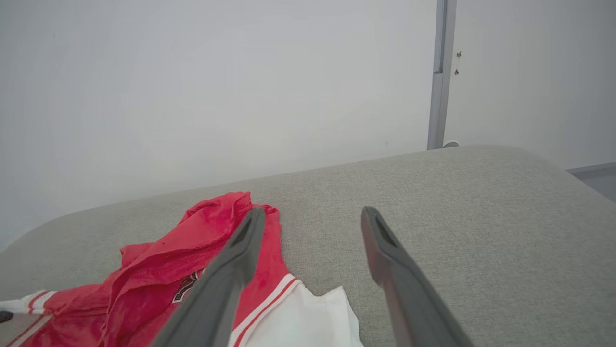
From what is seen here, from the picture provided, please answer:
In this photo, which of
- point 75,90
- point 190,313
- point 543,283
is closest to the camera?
point 190,313

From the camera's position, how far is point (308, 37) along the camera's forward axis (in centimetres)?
50.5

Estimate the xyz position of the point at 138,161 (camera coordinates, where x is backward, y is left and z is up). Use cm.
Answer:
(-63.2, 45.1, 3.0)

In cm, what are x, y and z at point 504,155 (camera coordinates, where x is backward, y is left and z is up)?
(-41.0, -34.2, 3.0)

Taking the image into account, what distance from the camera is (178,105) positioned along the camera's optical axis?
56.3cm

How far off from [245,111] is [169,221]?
30.2 centimetres

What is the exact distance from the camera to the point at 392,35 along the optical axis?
50.9cm

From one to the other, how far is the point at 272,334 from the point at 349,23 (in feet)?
1.79

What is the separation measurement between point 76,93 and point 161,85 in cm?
20.8

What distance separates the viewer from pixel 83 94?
540mm

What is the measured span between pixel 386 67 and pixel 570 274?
0.47 metres

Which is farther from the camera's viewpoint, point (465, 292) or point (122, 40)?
point (122, 40)

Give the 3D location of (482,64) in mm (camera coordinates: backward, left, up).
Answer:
(-595, -443, 272)

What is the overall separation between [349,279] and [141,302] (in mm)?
202

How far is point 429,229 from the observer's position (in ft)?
0.94

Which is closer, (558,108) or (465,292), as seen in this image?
(465,292)

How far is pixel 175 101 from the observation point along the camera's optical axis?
1.832 feet

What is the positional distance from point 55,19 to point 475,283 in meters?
0.84

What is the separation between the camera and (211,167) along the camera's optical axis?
65.1 cm

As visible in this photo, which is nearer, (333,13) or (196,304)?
(196,304)

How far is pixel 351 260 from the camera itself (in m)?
0.27

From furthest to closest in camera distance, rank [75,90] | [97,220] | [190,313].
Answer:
[75,90] → [97,220] → [190,313]

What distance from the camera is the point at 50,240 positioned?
0.45 meters
